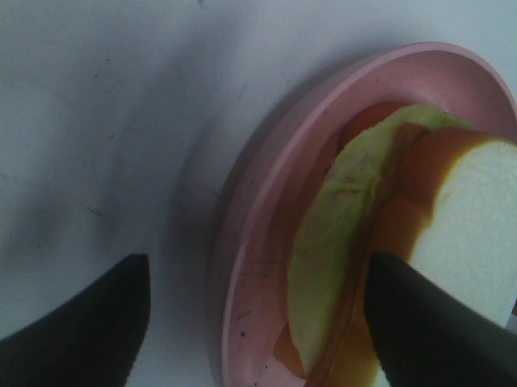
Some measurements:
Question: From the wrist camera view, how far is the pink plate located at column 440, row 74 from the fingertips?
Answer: Around 13.2 cm.

